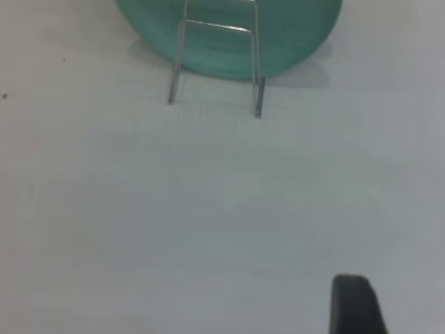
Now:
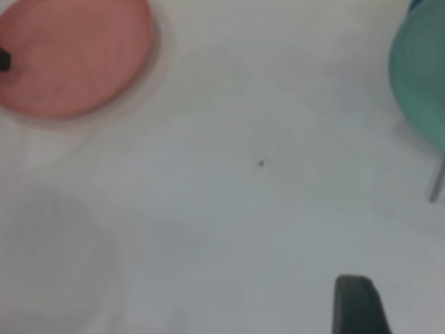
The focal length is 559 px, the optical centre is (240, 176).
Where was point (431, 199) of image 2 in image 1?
[169, 102]
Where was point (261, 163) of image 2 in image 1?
[4, 96]
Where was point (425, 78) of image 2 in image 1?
out of view
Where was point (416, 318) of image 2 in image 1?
[172, 194]
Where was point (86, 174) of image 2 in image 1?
out of view
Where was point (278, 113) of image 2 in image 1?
[16, 50]
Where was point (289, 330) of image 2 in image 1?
[59, 231]
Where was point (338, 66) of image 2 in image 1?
[69, 6]
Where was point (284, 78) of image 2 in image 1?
[17, 20]
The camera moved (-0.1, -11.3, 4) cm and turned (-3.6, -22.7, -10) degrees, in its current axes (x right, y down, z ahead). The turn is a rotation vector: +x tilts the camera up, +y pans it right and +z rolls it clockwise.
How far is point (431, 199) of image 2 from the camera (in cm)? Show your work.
In image 1: (169, 102)
Lens distortion: small
Corrected for the turn = (169, 102) rotated by (3.6, 22.7, 10) degrees = (412, 71)
Disparity in y = 71 - 199 = -128 px
Pixels from centre = 71 - 176 = -105 px
Depth = (focal length · move down - pixels from centre · move ahead) / disparity = (559 · (-11.3) - (-105) · 4) / (-128) = (-6316.7 - (-420)) / (-128) = -5896.7 / (-128) = 46.1 cm
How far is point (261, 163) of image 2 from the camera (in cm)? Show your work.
In image 1: (4, 96)
Lens distortion: small
Corrected for the turn = (4, 96) rotated by (3.6, 22.7, 10) degrees = (255, 48)
Disparity in y = 48 - 163 = -115 px
Pixels from centre = 48 - 176 = -128 px
Depth = (focal length · move down - pixels from centre · move ahead) / disparity = (559 · (-11.3) - (-128) · 4) / (-115) = (-6316.7 - (-512)) / (-115) = -5804.7 / (-115) = 50.5 cm
